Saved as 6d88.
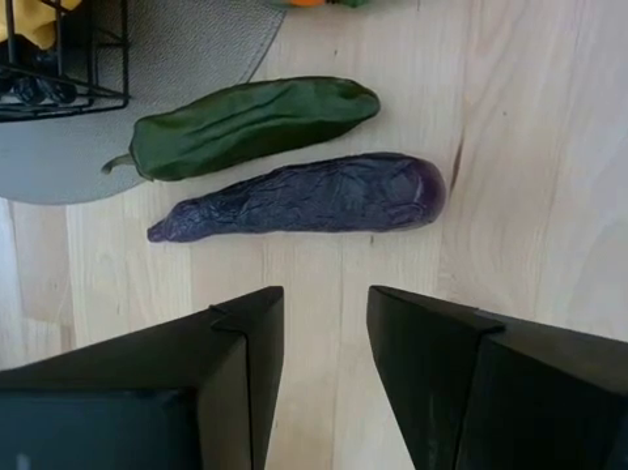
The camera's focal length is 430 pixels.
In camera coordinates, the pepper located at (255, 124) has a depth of 188 mm.
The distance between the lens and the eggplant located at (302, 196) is 184 mm.
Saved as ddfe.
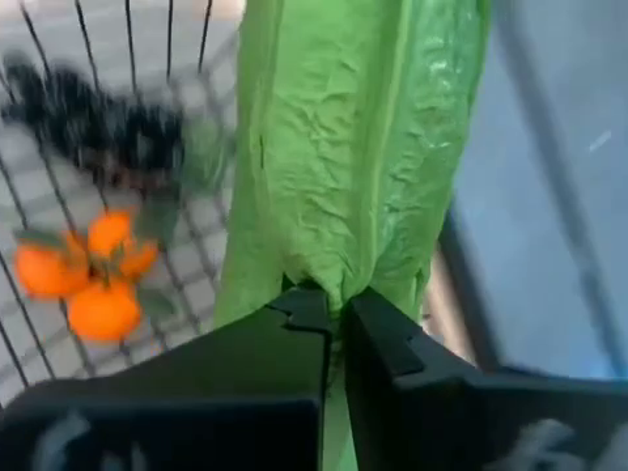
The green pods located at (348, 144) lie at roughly 96 mm from the camera.
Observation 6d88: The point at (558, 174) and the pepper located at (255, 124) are 139 mm apart.
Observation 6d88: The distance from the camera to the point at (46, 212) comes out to 260 mm.
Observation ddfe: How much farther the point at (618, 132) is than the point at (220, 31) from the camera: 444 mm.
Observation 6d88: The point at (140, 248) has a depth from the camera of 249 mm.
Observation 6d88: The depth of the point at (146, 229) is 246 mm.
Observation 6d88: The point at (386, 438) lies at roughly 232 mm from the camera.
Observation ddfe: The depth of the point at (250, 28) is 102 mm.
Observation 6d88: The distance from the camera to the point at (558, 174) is 199 mm.
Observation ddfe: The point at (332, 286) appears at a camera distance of 98 mm.
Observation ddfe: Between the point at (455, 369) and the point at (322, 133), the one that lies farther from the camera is the point at (322, 133).
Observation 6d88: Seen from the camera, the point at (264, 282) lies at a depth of 235 mm.
